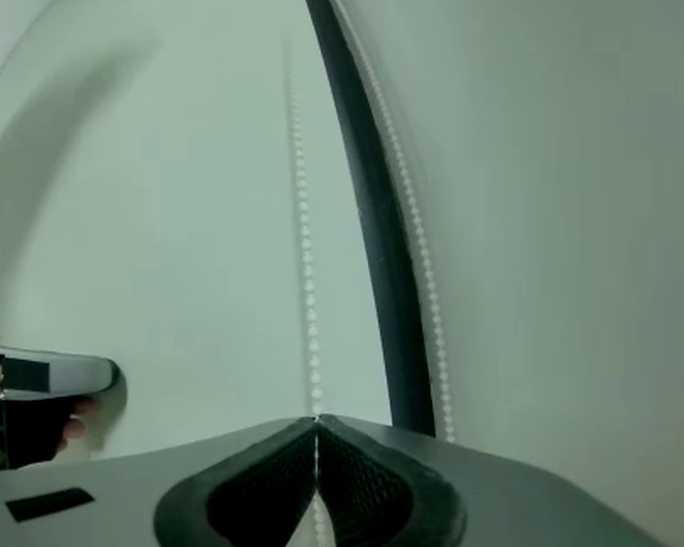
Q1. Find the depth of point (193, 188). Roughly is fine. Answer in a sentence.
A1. It's 20 cm away.

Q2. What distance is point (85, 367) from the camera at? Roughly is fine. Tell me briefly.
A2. Roughly 11 cm from the viewpoint.

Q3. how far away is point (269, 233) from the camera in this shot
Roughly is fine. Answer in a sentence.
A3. Its depth is about 19 cm.

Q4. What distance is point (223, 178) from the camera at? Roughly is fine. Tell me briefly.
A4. Looks like 20 cm.

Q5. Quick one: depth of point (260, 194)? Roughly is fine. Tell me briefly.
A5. 20 cm.

